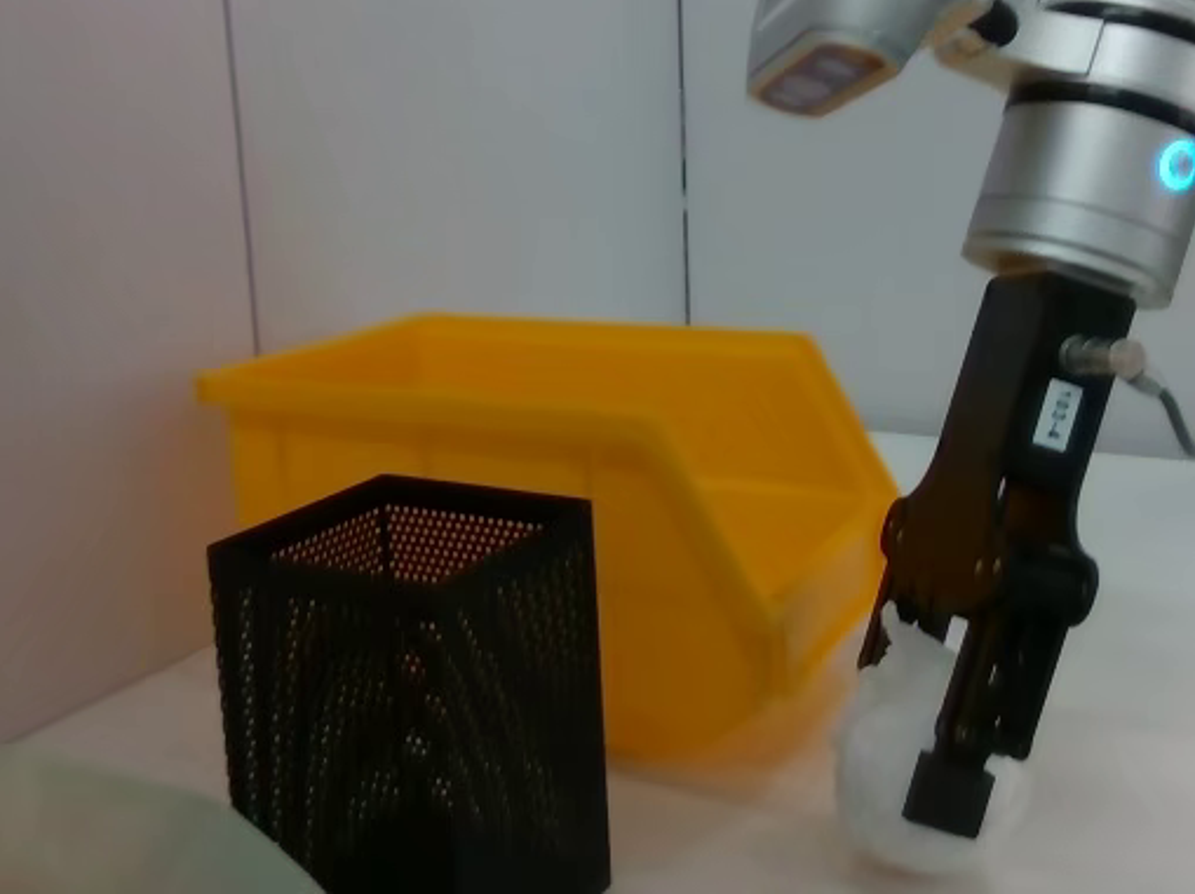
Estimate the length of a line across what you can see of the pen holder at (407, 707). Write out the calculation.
True size ≈ 9.5 cm
Opposite edges: (222, 696), (600, 680)
Size in pixels = √((600 − 222)² + (696 − 680)²) = 378 px
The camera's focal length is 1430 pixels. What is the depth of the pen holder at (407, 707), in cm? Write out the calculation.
Distance from the camera = focal length × true size / size in pixels = 1430 × 9.5 / 378 = 35.9 cm
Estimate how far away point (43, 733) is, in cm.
50.6
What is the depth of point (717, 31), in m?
0.899
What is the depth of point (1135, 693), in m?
0.502
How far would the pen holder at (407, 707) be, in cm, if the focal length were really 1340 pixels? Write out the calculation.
Distance from the camera = focal length × true size / size in pixels = 1340 × 9.5 / 378 = 33.7 cm
